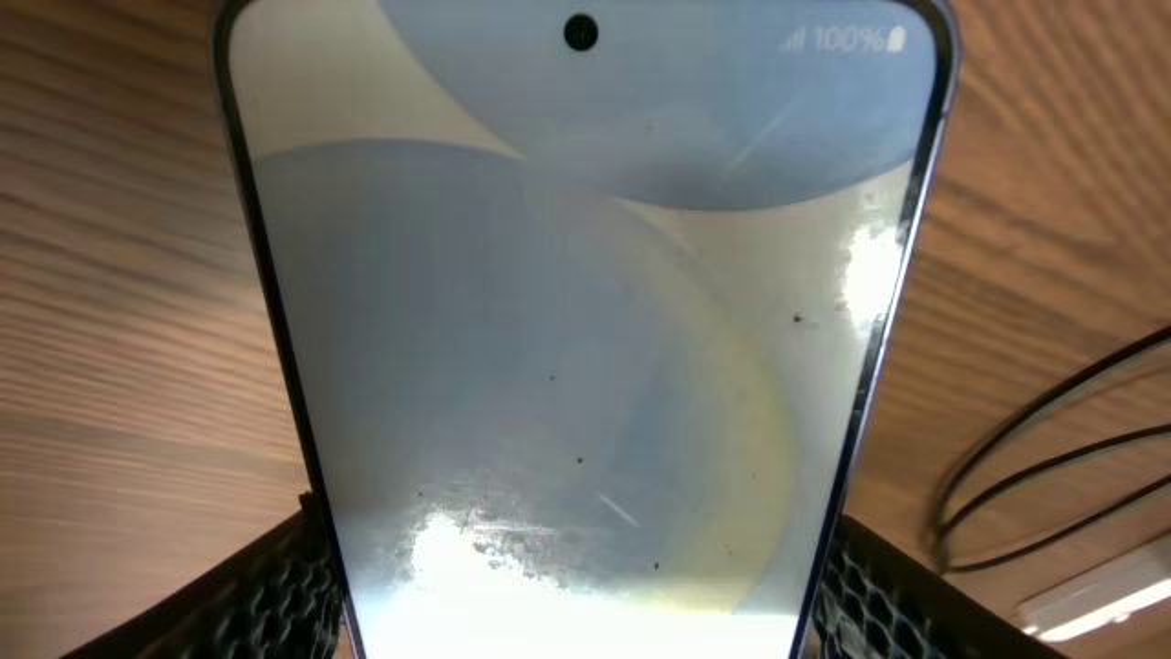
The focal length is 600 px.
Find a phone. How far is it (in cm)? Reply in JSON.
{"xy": [582, 193], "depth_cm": 6.4}
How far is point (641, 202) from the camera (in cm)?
6.5
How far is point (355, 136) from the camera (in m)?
0.06
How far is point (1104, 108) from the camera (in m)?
0.15
